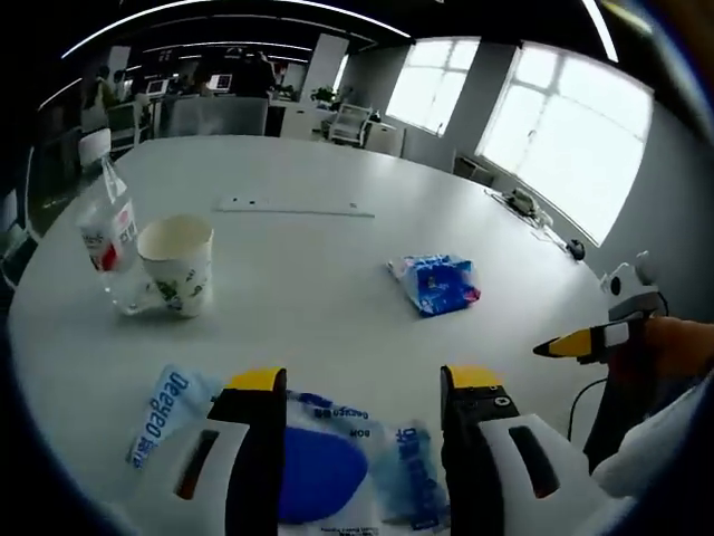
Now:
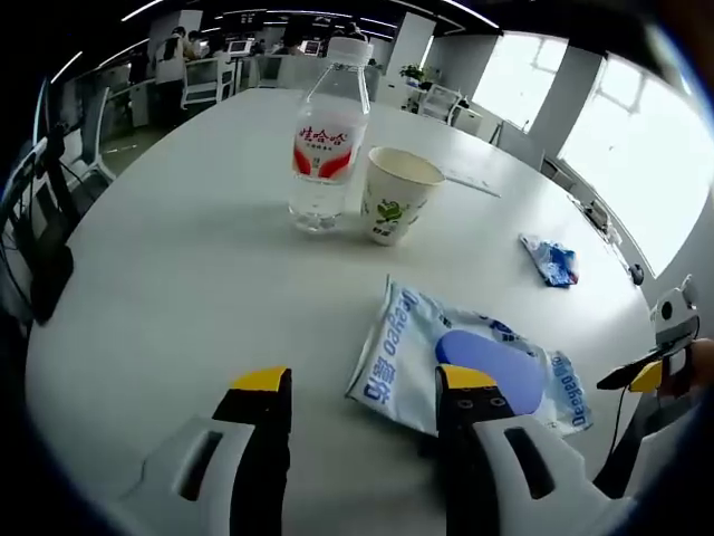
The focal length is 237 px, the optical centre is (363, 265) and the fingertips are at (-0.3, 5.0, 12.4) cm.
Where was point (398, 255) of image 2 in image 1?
[205, 323]
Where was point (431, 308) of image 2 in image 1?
[203, 391]
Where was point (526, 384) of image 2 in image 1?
[328, 481]
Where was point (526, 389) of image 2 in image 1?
[326, 487]
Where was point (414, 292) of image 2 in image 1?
[187, 373]
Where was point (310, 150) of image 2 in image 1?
[90, 250]
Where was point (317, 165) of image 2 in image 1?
[99, 262]
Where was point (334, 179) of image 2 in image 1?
[116, 269]
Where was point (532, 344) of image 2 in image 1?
[362, 419]
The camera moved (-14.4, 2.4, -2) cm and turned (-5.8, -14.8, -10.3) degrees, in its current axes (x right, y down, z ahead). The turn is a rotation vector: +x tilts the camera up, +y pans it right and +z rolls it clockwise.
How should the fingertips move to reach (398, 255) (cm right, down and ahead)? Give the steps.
In image 1: (205, 323)
Lens distortion: too large to triangulate
Depth ≈ 23.4 cm
Right of the camera = (x - centre x) × depth / focal length = (398 - 363) × 23.4 / 237 = 3.5 cm
Down from the camera = (y - centre y) × depth / focal length = (255 - 265) × 23.4 / 237 = -1.0 cm
Offset = (right, down, depth) - fingertips = (3.5, -1.0, 23.4) - (-0.3, 5.0, 12.4) = (3.8, -6.0, 11.0) cm
Between the fingers? no
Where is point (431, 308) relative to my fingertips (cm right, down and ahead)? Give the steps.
In image 1: (203, 391)
Lens distortion: too large to triangulate
Depth ≈ 17.7 cm
Right of the camera ≈ 5.3 cm
Down from the camera ≈ 3.4 cm
Offset = (right, down, depth) - fingertips = (5.3, 3.4, 17.7) - (-0.3, 5.0, 12.4) = (5.6, -1.6, 5.3) cm
Between the fingers? no
